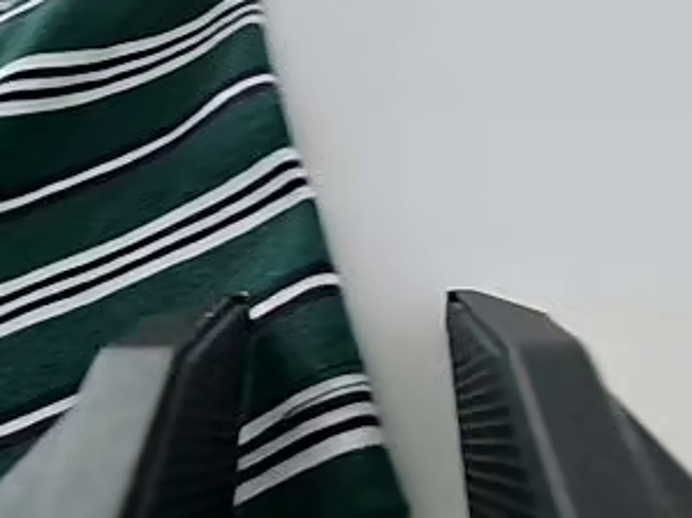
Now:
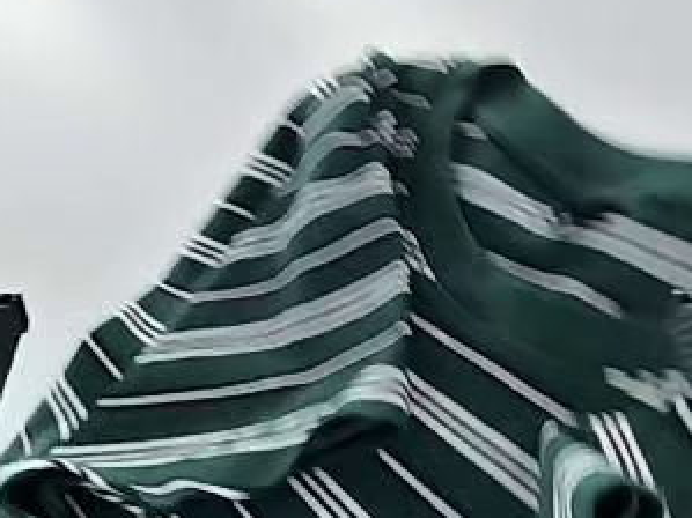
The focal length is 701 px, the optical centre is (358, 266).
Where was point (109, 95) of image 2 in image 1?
out of view
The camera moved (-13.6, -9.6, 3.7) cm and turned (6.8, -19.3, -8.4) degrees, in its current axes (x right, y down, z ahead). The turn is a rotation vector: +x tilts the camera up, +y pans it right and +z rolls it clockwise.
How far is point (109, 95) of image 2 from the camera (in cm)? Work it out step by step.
Match in image 1: out of view, so can't triangulate
Depth by eye ~ 38.1 cm
